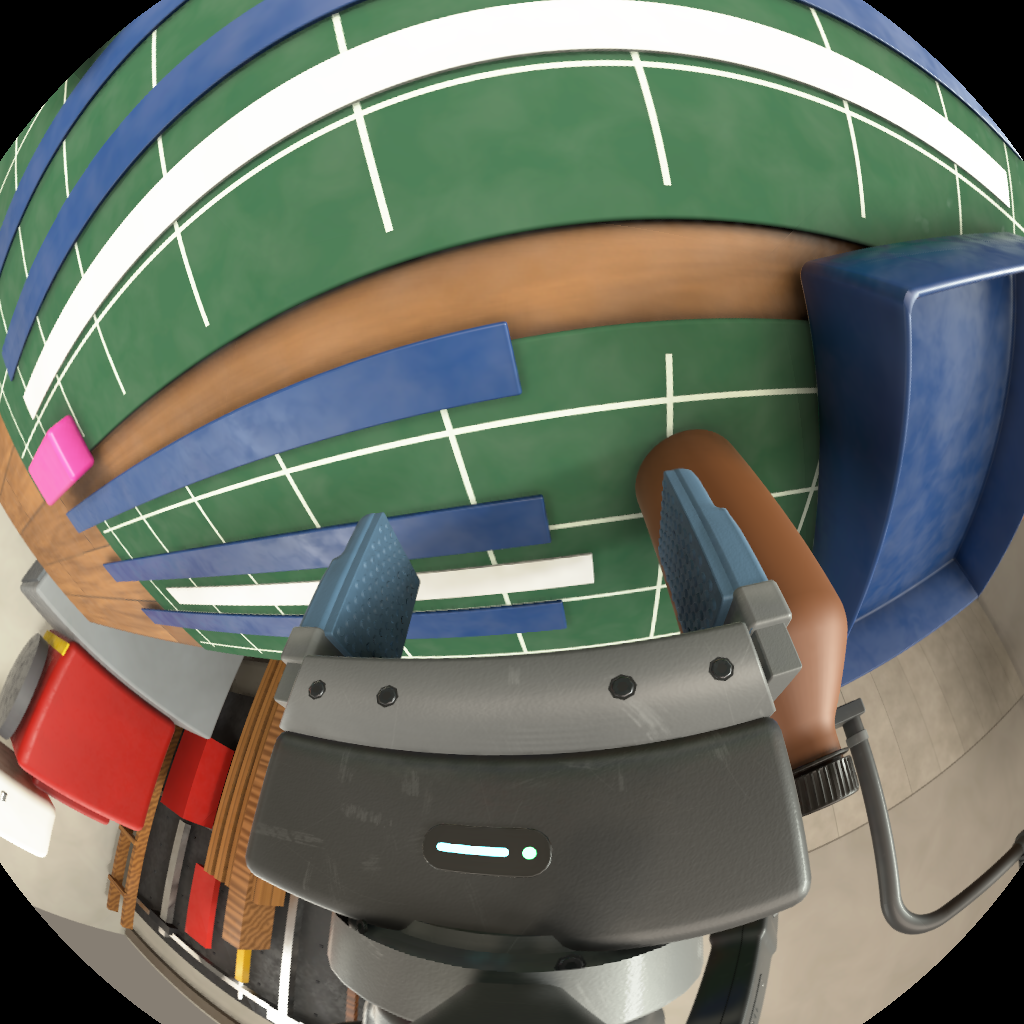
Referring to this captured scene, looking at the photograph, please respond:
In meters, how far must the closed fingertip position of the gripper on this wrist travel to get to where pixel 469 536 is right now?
0.156

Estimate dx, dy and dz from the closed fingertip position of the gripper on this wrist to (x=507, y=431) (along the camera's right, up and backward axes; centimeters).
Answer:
(-0.8, 5.8, -10.0)

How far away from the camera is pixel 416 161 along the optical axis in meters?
0.128

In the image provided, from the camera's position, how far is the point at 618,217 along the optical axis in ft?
0.481

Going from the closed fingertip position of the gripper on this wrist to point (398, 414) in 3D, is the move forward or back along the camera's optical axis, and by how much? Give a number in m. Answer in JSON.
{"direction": "forward", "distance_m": 0.089}

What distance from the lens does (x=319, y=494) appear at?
0.268 meters

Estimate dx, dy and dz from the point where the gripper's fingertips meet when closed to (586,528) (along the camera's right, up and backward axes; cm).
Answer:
(5.1, -0.5, -14.8)

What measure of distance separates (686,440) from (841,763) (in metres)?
0.191

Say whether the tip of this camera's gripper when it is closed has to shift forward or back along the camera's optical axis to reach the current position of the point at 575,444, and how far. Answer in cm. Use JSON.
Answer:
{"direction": "forward", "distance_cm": 10.4}

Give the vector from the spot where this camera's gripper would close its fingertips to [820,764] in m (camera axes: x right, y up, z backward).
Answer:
(0.105, -0.083, 0.052)

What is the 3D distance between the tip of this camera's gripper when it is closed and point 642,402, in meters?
0.134

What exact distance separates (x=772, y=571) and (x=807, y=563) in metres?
0.021

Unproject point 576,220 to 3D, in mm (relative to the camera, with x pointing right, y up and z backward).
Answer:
(33, 150, -150)

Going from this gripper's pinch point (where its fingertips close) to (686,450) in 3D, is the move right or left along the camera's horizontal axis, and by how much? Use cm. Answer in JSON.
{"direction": "right", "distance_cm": 9.8}

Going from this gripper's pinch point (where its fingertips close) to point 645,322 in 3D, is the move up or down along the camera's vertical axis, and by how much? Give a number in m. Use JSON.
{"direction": "up", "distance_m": 0.115}

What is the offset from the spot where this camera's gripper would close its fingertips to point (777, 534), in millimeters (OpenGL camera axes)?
(113, -2, -7)

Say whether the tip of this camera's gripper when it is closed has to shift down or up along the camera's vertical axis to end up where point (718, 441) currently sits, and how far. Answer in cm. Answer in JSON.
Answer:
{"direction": "up", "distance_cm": 5.1}

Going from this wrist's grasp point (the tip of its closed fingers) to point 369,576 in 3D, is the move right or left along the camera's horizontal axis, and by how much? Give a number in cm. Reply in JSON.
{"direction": "left", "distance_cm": 5.0}

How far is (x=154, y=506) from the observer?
0.937ft

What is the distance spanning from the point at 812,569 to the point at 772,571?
0.072ft
